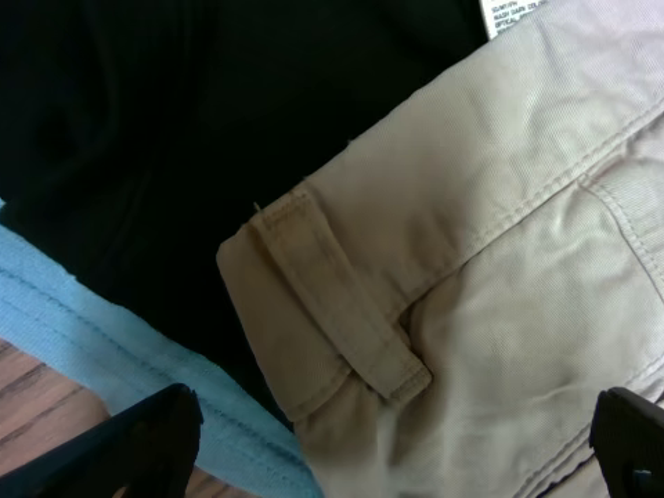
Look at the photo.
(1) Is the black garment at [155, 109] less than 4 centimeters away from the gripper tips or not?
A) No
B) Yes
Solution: A) No
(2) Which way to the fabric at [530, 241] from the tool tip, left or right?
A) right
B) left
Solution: A) right
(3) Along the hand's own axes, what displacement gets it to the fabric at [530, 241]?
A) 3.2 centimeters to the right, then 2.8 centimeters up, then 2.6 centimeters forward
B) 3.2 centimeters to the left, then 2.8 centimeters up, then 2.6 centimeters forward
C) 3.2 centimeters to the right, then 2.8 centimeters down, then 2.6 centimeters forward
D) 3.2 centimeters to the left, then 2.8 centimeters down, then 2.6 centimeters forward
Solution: A) 3.2 centimeters to the right, then 2.8 centimeters up, then 2.6 centimeters forward
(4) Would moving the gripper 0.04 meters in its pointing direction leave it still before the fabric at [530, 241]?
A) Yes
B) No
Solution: B) No
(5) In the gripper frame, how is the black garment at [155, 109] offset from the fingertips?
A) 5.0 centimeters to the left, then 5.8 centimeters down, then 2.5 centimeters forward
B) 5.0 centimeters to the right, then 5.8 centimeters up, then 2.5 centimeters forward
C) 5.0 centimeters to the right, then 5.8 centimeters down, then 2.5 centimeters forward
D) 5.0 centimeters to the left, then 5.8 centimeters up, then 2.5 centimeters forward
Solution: D) 5.0 centimeters to the left, then 5.8 centimeters up, then 2.5 centimeters forward
